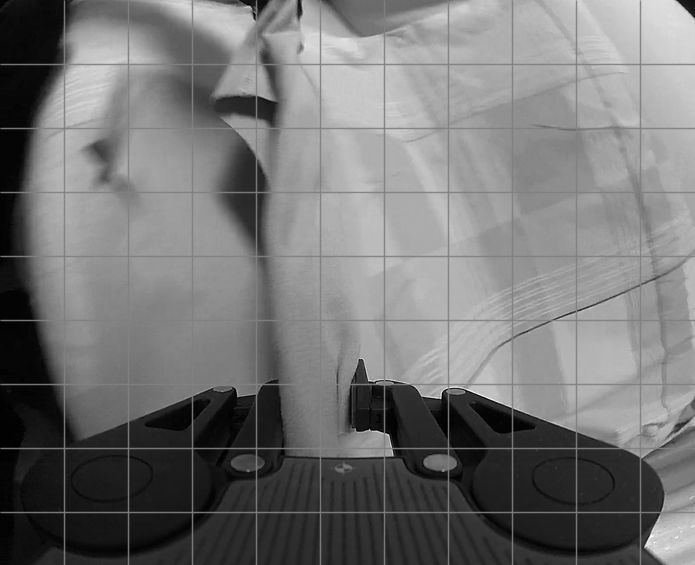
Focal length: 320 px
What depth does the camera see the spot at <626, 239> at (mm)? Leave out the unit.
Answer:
394
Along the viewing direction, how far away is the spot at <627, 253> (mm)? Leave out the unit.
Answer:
396
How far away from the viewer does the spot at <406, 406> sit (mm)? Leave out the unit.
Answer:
84
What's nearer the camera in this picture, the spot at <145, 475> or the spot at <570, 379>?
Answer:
spot at <145, 475>
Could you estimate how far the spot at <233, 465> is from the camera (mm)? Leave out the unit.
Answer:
56
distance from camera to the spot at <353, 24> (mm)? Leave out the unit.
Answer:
580
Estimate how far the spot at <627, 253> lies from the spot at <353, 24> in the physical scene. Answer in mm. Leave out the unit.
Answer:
725
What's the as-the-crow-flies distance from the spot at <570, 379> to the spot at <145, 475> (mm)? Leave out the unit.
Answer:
612
